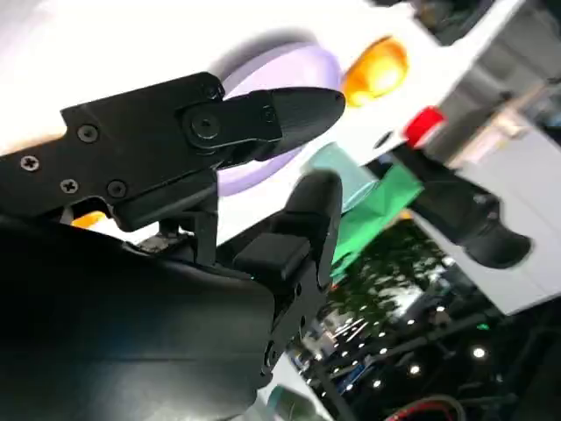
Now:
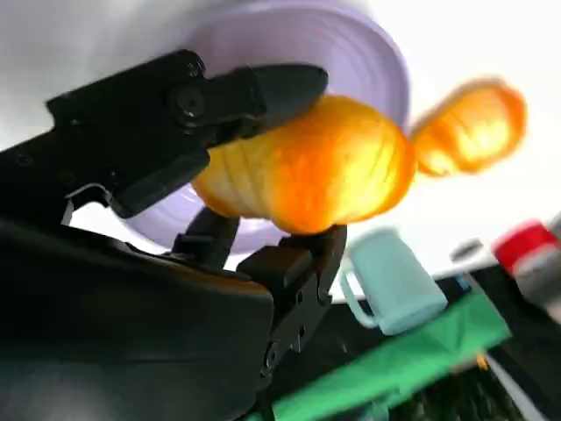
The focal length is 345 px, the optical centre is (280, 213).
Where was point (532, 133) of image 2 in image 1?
[414, 56]
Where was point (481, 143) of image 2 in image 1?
[384, 83]
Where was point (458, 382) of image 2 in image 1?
[391, 237]
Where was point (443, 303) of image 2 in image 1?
[375, 183]
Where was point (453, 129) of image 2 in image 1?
[366, 78]
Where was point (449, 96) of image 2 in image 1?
[360, 54]
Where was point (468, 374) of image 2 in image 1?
[396, 228]
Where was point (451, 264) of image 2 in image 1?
[375, 151]
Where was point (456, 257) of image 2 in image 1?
[377, 147]
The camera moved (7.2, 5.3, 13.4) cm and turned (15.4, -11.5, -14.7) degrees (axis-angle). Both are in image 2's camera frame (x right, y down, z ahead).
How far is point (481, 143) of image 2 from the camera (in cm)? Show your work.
Same point in image 1: (384, 83)
Lens distortion: small
Without the rotation = (384, 83) rotated by (-15.4, 11.5, 14.7) degrees = (477, 214)
Disparity in y = 214 - 143 = 71 px
Pixels from centre = 214 - 213 = 1 px
Depth = (focal length × move down - pixels from centre × move ahead) / disparity = (345 × 5.3 - 1 × 13.4) / 71 = (1828.5 - 13.4) / 71 = 1815.1 / 71 = 25.6 cm
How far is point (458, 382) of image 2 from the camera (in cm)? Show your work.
Same point in image 1: (391, 237)
Lens distortion: small
Without the rotation = (391, 237) rotated by (-15.4, 11.5, 14.7) degrees = (460, 384)
Disparity in x = 460 - 458 = 2 px, too small to triangulate
Depth by eye ≈ 320.6 cm
